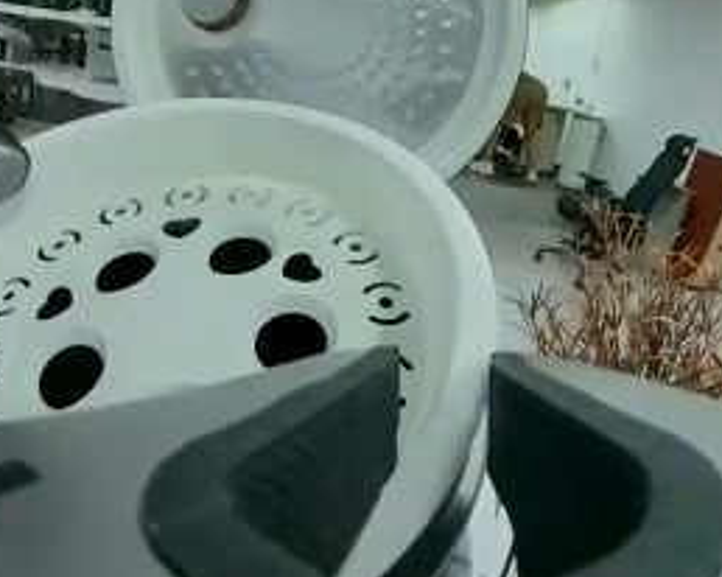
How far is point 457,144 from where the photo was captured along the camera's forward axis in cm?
24.2

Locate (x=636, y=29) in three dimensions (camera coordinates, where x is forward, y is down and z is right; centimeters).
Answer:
(268.8, -216.7, 241.5)

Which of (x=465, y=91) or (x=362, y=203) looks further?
(x=465, y=91)

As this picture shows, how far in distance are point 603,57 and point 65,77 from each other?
4.415 meters

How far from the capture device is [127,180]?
0.616 ft

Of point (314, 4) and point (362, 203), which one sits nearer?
point (362, 203)

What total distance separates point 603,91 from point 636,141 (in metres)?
0.727

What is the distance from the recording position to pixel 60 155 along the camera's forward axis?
0.186 metres

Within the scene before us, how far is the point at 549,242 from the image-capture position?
290.2cm

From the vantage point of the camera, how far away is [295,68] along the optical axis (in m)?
0.241

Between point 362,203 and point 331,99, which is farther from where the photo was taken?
point 331,99

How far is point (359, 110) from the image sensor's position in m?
0.249

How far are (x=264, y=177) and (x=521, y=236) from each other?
306.1 cm

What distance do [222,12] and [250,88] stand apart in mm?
51

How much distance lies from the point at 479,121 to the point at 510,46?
5.1 cm

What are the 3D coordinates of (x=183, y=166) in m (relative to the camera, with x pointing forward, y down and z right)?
(0.175, -0.048, -0.078)

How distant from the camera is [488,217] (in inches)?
128.73

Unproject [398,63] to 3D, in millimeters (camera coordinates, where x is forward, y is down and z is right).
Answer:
(233, -137, 20)

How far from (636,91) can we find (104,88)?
3.924 m

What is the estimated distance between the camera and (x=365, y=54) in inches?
9.15

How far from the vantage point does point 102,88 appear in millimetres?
2014
